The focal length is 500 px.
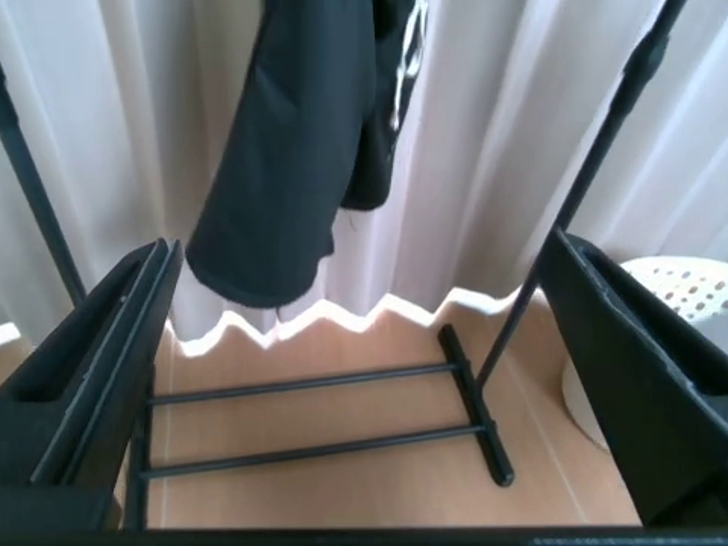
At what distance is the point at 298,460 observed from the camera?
1070 millimetres

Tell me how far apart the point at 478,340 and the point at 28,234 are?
1089 mm

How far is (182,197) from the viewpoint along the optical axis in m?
0.93

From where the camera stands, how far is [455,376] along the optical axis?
4.138 feet

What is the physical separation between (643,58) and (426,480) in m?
0.85

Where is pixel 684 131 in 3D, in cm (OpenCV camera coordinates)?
(67.0, -29.9, 110.1)

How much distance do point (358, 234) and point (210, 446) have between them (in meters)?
0.57

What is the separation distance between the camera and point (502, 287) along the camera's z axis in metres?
1.38

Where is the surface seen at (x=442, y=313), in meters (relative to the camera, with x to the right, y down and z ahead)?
(0.210, 0.109, 1.403)

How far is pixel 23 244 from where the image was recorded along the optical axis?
97.0 cm

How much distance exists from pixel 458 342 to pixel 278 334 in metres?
0.47

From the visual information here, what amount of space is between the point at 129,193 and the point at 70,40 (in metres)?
0.29

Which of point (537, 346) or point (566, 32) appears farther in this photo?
point (537, 346)

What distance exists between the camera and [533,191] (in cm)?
114.8

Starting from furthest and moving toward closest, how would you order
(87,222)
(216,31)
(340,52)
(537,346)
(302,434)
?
(537,346) → (302,434) → (87,222) → (216,31) → (340,52)

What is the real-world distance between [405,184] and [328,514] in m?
0.70

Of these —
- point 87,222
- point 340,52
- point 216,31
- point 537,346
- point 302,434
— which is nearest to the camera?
point 340,52

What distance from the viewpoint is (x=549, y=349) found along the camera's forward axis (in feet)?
4.46

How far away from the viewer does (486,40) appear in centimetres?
84.5

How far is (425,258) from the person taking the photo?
1.23 meters

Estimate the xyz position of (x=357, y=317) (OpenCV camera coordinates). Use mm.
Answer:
(-23, 117, 1335)

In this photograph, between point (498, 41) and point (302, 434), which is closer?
point (498, 41)

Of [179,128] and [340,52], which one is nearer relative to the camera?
[340,52]
